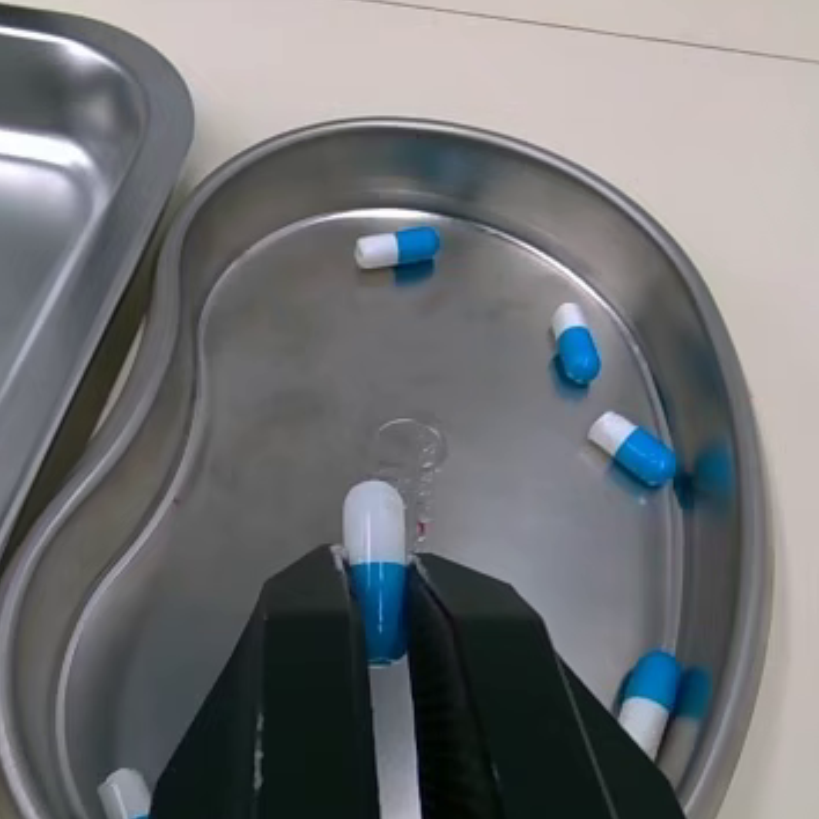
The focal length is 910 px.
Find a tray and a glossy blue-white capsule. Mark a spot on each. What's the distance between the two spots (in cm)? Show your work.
Tray: at (297, 375), depth ≈ 19.1 cm
Glossy blue-white capsule: at (574, 359), depth ≈ 18.8 cm
Gap across the image ≈ 5.8 cm
Depth gap = 19.1 - 18.8 = 0.3 cm
Distance = √(gap across the image² + depth gap²) = √(5.8² + 0.3²) = 5.8 cm
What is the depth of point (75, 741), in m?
0.14
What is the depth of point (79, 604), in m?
0.15
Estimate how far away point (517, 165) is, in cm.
20.0
